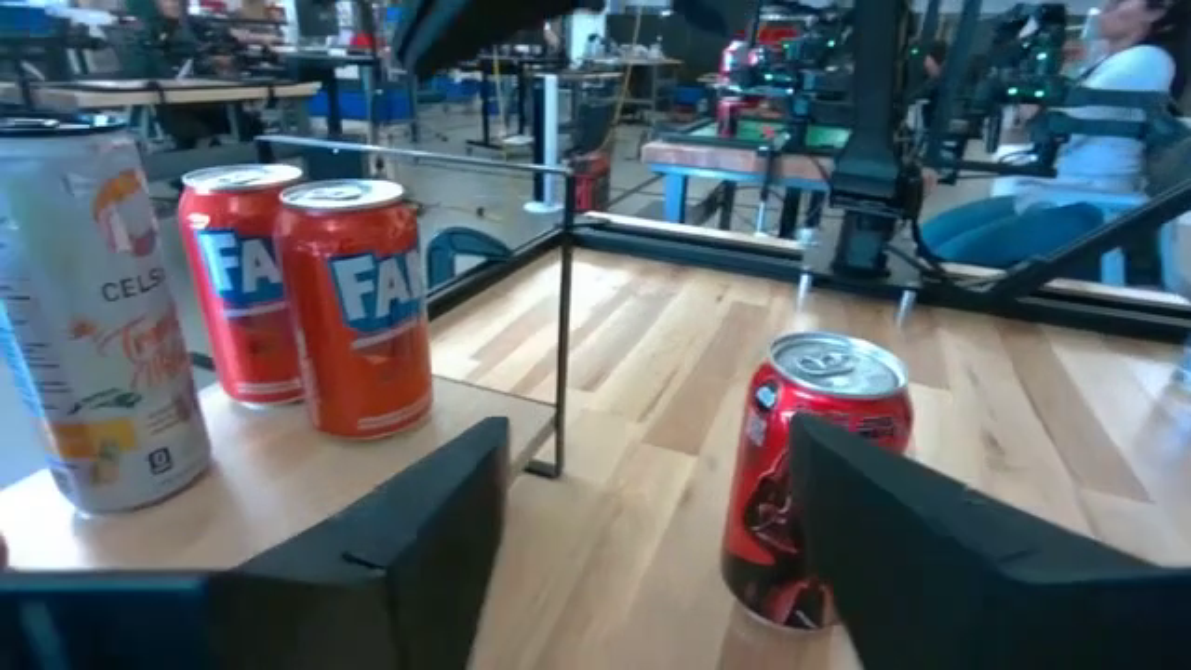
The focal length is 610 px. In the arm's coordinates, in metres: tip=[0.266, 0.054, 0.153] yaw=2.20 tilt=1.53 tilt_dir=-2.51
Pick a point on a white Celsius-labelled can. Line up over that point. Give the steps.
White Celsius-labelled can: pixel (93, 319)
Spot straight below the gripper: below the picture
Gap right in the picture ≈ -0.197 m
Gap up in the picture ≈ 0.111 m
Picture right, in the arm's axes = (cos(yaw), sin(yaw)) = (cos(2.20), sin(2.20)) = (-0.589, 0.808)
Picture up, in the arm's axes = (-sin(yaw), cos(yaw)) = (-0.808, -0.589)
Move = gap right × picture right + gap up × picture up = -0.197 × (-0.589, 0.808) + 0.111 × (-0.808, -0.589) = (0.026, -0.225) m
Goal = tip + move = (0.266, 0.054) + (0.026, -0.225) = (0.292, -0.171) m
Distance to move = √(0.026² + (-0.225)²) = 0.226 m
Already lined up (within 0.02 m)? 0.226 ≥ 0.02, so no
